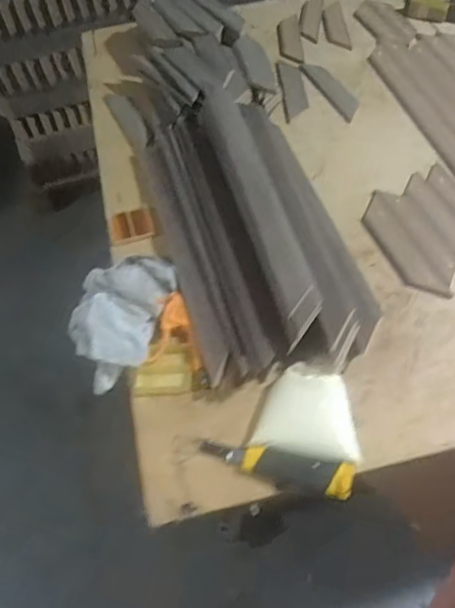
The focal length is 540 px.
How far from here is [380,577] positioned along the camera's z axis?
3.928 ft

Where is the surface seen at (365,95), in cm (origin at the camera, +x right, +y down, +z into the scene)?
(28.9, -43.5, 112.8)

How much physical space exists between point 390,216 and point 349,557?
795 millimetres

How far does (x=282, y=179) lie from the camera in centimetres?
85.9

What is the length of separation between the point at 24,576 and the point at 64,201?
1.33m

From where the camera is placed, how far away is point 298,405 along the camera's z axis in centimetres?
64.8

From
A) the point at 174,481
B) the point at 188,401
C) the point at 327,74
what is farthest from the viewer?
the point at 327,74

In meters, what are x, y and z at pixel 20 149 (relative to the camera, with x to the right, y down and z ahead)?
(-0.804, -0.596, 2.105)

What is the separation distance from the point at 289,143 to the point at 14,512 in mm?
1236

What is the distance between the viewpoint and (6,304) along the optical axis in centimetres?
213.2

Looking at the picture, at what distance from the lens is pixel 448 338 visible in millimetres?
744

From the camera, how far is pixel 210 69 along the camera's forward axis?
43.02 inches

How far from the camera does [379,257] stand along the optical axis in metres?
0.84

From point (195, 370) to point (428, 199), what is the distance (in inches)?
19.99

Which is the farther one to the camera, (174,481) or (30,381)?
(30,381)

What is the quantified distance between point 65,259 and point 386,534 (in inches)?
60.60

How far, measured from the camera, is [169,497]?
0.63 meters

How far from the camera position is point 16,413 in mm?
1624

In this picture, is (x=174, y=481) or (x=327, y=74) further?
(x=327, y=74)

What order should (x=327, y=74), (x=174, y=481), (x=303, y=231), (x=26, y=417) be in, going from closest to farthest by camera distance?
(x=174, y=481)
(x=303, y=231)
(x=327, y=74)
(x=26, y=417)

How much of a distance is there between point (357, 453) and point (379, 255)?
0.34m

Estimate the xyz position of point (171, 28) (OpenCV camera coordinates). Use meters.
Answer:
(-0.125, -0.612, 1.211)
